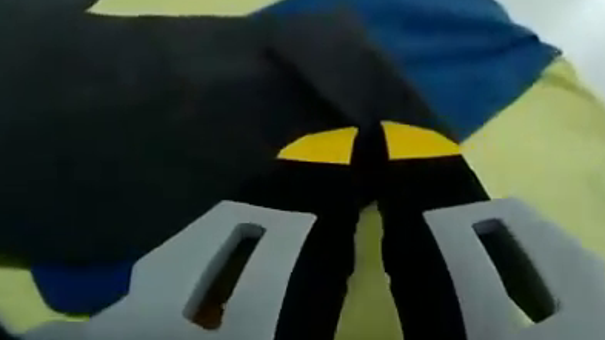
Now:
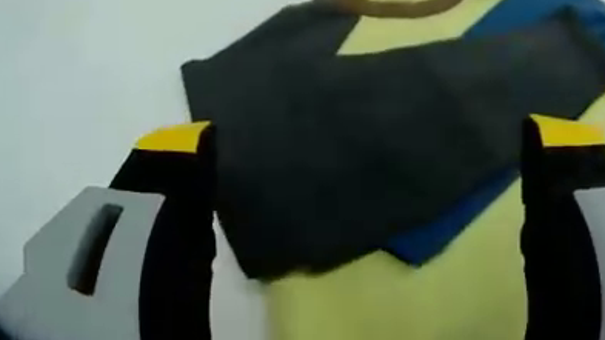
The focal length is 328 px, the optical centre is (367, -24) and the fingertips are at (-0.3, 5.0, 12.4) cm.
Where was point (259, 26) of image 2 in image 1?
out of view
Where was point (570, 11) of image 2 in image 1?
[436, 5]
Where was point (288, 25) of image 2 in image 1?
out of view
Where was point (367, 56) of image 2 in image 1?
[114, 18]
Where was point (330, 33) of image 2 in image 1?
out of view
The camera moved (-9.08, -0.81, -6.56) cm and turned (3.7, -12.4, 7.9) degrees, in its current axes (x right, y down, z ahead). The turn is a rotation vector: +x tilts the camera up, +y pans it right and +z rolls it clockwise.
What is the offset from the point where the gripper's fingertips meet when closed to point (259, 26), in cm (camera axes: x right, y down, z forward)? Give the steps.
Match in image 1: out of view, so can't triangulate
Depth ≈ 23.1 cm
Right of the camera ≈ -8.0 cm
Down from the camera ≈ 3.8 cm
Offset = (right, down, depth) − fingertips = (-8.0, 3.8, 23.1) − (-0.3, 5.0, 12.4) = (-7.7, -1.2, 10.7) cm
Between the fingers? no
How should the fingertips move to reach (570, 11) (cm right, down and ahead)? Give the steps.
Match in image 1: (436, 5)
Lens distortion: too large to triangulate
Depth ≈ 24.3 cm
Right of the camera ≈ 17.6 cm
Down from the camera ≈ 3.1 cm
Offset = (right, down, depth) − fingertips = (17.6, 3.1, 24.3) − (-0.3, 5.0, 12.4) = (17.9, -1.9, 11.9) cm
Between the fingers? no
